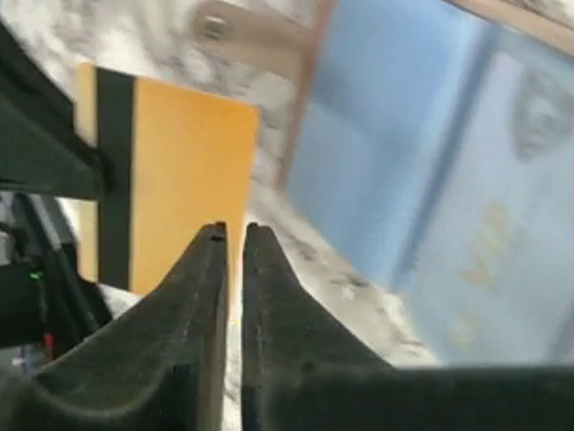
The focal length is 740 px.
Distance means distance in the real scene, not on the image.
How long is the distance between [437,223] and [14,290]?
0.403 metres

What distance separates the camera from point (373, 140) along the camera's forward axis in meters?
0.242

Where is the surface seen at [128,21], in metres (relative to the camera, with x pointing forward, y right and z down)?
(0.413, -0.091, -0.111)

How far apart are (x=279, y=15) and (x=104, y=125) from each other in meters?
0.111

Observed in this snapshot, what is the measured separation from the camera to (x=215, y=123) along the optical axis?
0.214 meters

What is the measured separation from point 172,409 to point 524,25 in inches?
6.71

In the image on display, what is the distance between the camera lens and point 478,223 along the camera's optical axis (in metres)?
0.207

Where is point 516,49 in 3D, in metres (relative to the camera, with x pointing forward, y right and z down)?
(0.194, 0.061, -0.044)

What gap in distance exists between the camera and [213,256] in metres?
0.123

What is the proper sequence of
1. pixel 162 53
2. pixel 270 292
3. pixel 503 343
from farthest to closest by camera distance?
pixel 162 53 → pixel 503 343 → pixel 270 292

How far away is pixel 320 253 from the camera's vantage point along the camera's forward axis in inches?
11.48

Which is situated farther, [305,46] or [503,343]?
[305,46]

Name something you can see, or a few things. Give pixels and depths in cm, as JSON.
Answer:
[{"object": "card", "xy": [177, 183], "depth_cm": 22.2}]

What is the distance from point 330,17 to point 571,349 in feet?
0.466

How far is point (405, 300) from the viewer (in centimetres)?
24.8

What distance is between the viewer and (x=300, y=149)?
274mm

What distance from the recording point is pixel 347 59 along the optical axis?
0.246m

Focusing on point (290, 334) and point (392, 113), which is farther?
point (392, 113)
